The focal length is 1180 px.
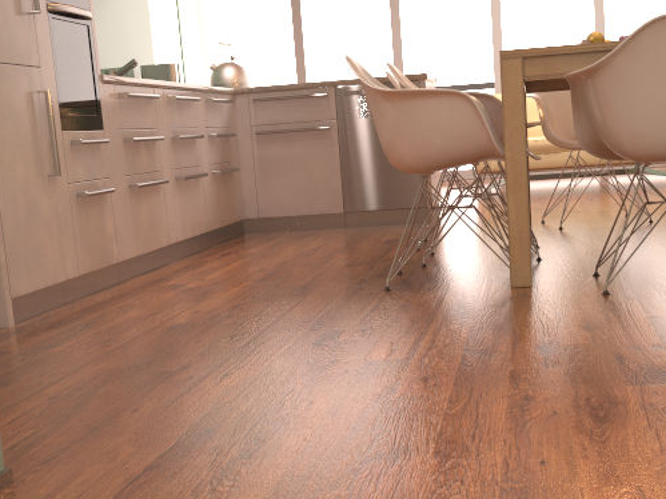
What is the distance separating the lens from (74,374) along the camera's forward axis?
313 cm

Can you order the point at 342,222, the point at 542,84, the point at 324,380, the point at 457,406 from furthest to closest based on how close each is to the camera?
1. the point at 342,222
2. the point at 542,84
3. the point at 324,380
4. the point at 457,406

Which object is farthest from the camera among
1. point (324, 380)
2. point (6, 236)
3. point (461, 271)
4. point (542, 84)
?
point (542, 84)

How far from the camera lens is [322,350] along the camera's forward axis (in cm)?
320

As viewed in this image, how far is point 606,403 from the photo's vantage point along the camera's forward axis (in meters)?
2.35

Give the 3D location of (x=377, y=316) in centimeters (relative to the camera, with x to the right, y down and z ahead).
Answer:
(14, 21, 372)

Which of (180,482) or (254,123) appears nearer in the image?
(180,482)

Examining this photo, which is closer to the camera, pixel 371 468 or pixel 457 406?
pixel 371 468

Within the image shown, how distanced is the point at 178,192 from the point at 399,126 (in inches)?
84.7

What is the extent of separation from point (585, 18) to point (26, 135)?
867 centimetres

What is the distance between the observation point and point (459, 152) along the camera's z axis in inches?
168

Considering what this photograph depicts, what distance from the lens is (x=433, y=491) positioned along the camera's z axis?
1858 mm

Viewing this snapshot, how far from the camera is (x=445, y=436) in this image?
2.19 m

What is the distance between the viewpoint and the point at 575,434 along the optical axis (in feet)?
7.02

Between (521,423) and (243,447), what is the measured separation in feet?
1.76

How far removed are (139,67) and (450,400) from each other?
5.83 meters

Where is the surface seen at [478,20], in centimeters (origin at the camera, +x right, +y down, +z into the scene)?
(148, -230, 1218)

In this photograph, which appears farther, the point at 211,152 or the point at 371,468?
the point at 211,152

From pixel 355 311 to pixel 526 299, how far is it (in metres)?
0.56

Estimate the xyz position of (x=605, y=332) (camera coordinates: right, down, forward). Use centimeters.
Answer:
(73, 22, 314)

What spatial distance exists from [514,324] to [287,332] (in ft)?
2.23

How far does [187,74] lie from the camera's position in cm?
914

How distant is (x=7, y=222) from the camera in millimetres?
4157
